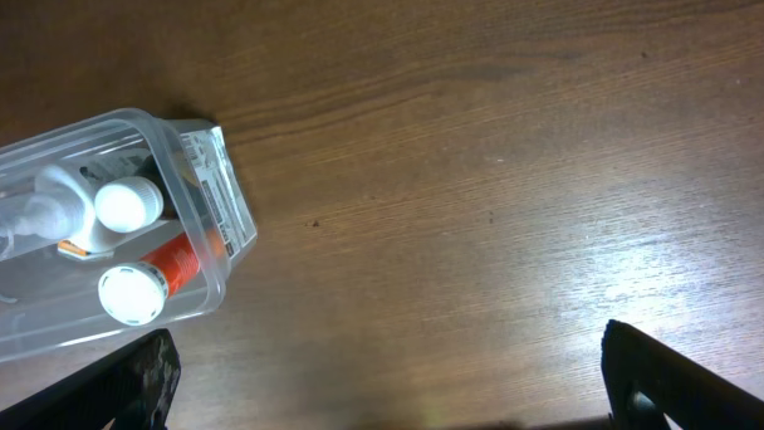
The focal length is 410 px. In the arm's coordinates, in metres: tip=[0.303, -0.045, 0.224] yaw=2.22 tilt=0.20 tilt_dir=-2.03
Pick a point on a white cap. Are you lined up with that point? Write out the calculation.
White cap: pixel (130, 201)
Where the gripper would land: (402, 174)
Gap right in the picture: about -0.145 m
Gap up in the picture: about 0.002 m
Picture right, in the arm's axes = (cos(yaw), sin(yaw)) = (cos(2.22), sin(2.22)) = (-0.605, 0.797)
Picture up, in the arm's axes = (-sin(yaw), cos(yaw)) = (-0.797, -0.605)
Move = gap right * picture right + gap up * picture up = -0.145 * (-0.605, 0.797) + 0.002 * (-0.797, -0.605) = (0.086, -0.117) m
Target = tip + move = (0.303, -0.045) + (0.086, -0.117) = (0.389, -0.162) m
Distance to move = sqrt(0.086^2 + (-0.117)^2) = 0.145 m
Lined up (within 0.02 m)? 0.145 >= 0.02, so no
